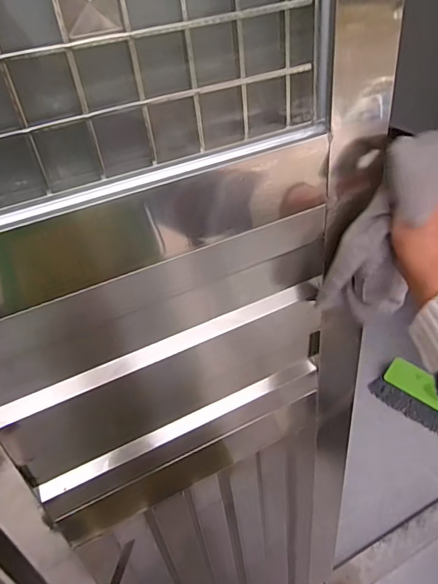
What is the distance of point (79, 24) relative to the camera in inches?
12.54

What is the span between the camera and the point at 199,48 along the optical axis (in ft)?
1.19

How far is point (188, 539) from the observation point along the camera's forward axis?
0.71 metres

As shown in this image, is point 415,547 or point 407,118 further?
point 407,118

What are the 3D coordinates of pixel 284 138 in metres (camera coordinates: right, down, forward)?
(0.062, -0.143, 0.427)

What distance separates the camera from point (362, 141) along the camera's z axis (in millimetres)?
491

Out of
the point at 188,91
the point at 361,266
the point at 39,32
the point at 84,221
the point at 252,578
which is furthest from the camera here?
the point at 252,578

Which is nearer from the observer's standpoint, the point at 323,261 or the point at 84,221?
the point at 323,261

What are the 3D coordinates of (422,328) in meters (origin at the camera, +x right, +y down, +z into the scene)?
(0.193, 0.034, 0.425)

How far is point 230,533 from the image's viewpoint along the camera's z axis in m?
0.77

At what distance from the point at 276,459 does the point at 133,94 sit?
60.2 centimetres

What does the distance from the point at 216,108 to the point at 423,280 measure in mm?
257

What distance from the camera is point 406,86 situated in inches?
58.02

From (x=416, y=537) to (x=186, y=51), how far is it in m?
1.39

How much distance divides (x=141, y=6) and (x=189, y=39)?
0.04 m

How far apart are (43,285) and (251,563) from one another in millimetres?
655

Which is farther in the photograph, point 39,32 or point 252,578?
point 252,578

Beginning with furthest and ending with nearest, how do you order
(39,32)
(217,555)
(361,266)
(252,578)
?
(252,578) > (217,555) > (361,266) > (39,32)

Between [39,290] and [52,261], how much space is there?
4.6 cm

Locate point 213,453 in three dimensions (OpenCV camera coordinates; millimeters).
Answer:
(-12, 395, 1101)

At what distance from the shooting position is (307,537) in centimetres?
90.8

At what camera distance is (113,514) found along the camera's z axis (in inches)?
38.37

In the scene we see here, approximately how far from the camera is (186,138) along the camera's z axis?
1.306 feet
